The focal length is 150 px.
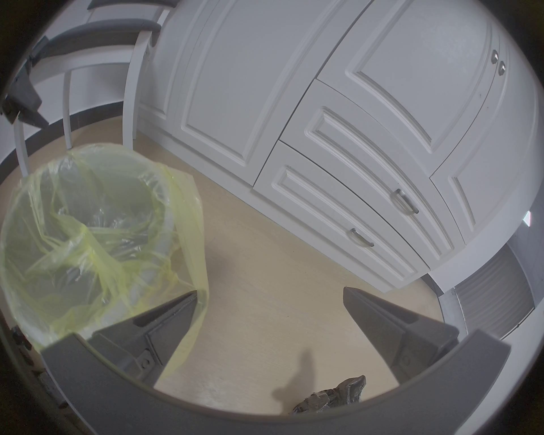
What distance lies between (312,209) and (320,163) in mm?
148

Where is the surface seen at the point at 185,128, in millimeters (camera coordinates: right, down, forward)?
(-317, -326, 433)

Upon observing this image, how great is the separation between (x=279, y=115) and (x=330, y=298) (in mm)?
571

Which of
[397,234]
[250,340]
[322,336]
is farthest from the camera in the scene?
[397,234]

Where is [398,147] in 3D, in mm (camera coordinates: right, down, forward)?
(314, -174, 272)

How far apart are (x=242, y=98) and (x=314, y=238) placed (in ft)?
1.668

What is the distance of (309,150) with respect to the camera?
36.0cm

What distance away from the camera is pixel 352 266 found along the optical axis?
0.545 metres

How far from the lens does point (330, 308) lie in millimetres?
407

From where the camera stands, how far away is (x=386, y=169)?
0.312 metres

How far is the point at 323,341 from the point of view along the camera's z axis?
321 millimetres

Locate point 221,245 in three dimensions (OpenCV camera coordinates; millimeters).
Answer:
(-139, 75, 390)

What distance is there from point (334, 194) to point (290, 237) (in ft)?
0.735

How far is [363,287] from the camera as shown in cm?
54.5

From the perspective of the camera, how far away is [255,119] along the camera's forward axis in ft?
1.173

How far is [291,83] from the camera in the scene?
0.277 meters

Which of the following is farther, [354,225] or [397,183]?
[354,225]

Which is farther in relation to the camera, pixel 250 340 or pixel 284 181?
pixel 284 181

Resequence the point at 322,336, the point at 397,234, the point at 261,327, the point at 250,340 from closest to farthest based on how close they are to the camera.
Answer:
the point at 250,340 → the point at 261,327 → the point at 322,336 → the point at 397,234

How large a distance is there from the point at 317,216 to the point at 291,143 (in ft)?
0.779

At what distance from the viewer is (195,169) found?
53.3cm

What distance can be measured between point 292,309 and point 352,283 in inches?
12.98

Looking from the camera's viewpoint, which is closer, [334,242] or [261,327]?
[261,327]
